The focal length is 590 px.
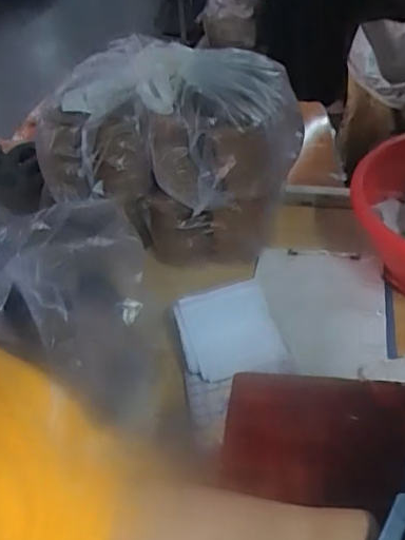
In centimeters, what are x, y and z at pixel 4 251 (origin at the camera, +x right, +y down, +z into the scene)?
(-23.1, -2.1, 70.1)

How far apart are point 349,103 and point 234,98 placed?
5.267 feet

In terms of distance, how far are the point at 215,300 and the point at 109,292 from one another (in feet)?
0.49

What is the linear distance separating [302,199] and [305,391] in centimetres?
70.2

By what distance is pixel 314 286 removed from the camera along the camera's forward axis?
90.3 centimetres

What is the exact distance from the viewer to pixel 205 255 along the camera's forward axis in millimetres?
973

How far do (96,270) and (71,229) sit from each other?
57mm

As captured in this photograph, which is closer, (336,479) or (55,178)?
(336,479)

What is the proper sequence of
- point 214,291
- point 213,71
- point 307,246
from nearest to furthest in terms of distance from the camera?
point 214,291 → point 213,71 → point 307,246

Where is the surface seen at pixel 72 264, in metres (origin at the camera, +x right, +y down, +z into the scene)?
(-0.150, -0.006, 0.687)

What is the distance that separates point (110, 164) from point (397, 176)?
504 millimetres

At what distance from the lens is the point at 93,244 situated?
69.9 cm

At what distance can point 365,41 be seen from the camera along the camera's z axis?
2.32 metres

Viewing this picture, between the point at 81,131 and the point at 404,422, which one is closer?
the point at 404,422

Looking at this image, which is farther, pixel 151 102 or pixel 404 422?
pixel 151 102

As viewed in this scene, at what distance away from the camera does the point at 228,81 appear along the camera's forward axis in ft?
2.92

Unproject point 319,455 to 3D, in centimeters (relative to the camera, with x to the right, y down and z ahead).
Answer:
(8.5, 13.5, 41.6)

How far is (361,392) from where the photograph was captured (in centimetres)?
47.2

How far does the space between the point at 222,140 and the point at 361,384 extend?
47.7 centimetres

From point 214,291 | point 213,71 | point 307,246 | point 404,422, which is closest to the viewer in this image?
point 404,422

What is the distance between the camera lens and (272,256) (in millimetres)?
972

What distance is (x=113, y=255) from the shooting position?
0.71 metres

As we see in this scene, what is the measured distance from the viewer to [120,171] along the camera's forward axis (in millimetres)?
912
